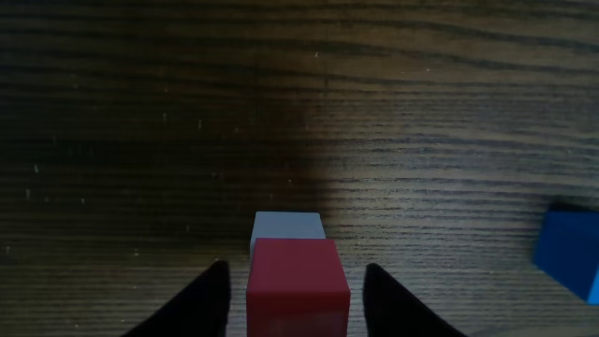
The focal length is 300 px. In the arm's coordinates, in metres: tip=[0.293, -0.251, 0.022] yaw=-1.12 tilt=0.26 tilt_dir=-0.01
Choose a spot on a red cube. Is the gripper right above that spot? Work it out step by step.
Red cube: at (299, 290)
Where the gripper would land: (293, 281)
Gap right in the image: about -0.001 m
Gap up in the image: about 0.010 m (as if seen from straight overhead; perspective puts the point's pixel below the landing spot)
Image right, in the arm's axes = (cos(yaw), sin(yaw)) = (cos(-1.12), sin(-1.12)) = (0.436, -0.900)
Image up, in the arm's axes = (-sin(yaw), cos(yaw)) = (0.900, 0.436)
Move = gap right * image right + gap up * image up = -0.001 * (0.436, -0.900) + 0.010 * (0.900, 0.436) = (0.009, 0.005) m
New position = tip + move = (0.293, -0.251) + (0.009, 0.005) = (0.302, -0.246) m
Distance to move = sqrt(0.009^2 + 0.005^2) = 0.010 m
Lined up (within 0.02 m)? 0.010 < 0.02, so yes
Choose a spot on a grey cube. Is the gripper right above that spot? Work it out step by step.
Grey cube: at (287, 225)
Where the gripper would land: (293, 281)
Gap right in the image: about -0.001 m
Gap up in the image: about 0.011 m
Image right, in the arm's axes = (cos(yaw), sin(yaw)) = (cos(-1.12), sin(-1.12)) = (0.436, -0.900)
Image up, in the arm's axes = (-sin(yaw), cos(yaw)) = (0.900, 0.436)
Move = gap right * image right + gap up * image up = -0.001 * (0.436, -0.900) + 0.011 * (0.900, 0.436) = (0.009, 0.006) m
New position = tip + move = (0.293, -0.251) + (0.009, 0.006) = (0.302, -0.245) m
Distance to move = sqrt(0.009^2 + 0.006^2) = 0.011 m
Lined up (within 0.02 m)? 0.011 < 0.02, so yes
